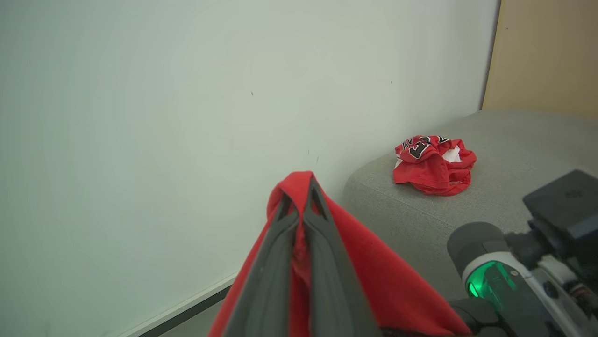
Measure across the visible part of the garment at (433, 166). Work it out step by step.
Real span: about 13.8 cm
Opposite edges: (431, 193), (437, 135)
Apparent span = sqrt((437 - 431)^2 + (193 - 135)^2) = 58 px
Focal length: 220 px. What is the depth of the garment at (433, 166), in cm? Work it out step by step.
Distance from the camera = focal length * real span / apparent span = 220 * 13.8 / 58 = 52.3 cm
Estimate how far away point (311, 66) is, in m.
0.64
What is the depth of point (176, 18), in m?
0.44
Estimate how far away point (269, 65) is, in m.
0.57
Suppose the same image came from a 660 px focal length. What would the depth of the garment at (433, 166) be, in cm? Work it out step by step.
Distance from the camera = focal length * real span / apparent span = 660 * 13.8 / 58 = 157.0 cm
